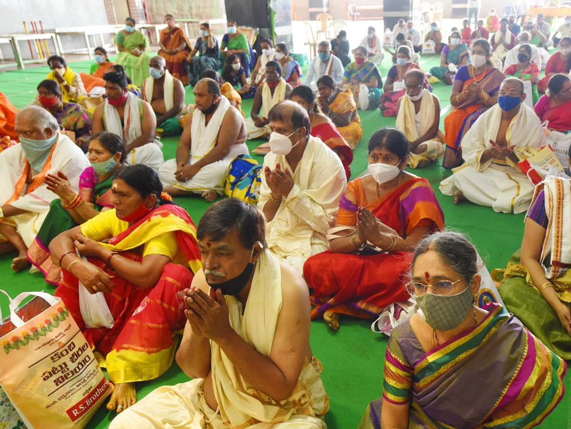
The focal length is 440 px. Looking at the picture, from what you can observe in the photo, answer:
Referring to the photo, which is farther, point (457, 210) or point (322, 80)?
point (322, 80)

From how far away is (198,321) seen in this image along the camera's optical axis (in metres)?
1.47

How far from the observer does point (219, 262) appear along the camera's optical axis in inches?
62.6

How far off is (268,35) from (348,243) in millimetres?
10645

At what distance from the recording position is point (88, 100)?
6.98 metres

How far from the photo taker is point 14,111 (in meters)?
5.82

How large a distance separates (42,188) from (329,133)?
8.68ft

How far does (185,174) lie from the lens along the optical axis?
4711 mm

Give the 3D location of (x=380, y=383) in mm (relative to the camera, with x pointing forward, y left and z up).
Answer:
(2279, -495, -873)

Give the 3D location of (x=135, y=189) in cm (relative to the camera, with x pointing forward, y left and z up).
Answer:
(246, 84, 14)

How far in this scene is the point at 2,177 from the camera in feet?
12.3

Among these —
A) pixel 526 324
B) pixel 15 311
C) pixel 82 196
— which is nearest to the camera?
pixel 15 311

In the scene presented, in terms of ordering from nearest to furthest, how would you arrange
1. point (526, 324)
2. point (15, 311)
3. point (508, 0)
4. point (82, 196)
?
point (15, 311)
point (526, 324)
point (82, 196)
point (508, 0)

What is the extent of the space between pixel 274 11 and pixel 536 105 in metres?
8.73

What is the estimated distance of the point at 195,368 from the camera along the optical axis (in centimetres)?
175

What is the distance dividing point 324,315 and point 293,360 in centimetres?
119

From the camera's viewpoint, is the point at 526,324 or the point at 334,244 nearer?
the point at 526,324

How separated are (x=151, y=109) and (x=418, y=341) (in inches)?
185

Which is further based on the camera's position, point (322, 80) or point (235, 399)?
point (322, 80)

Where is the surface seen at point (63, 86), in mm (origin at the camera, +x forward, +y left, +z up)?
(7086, 3590, 2054)

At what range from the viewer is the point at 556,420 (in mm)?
1950

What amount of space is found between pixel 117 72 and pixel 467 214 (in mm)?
4145

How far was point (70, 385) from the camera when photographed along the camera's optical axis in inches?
78.7
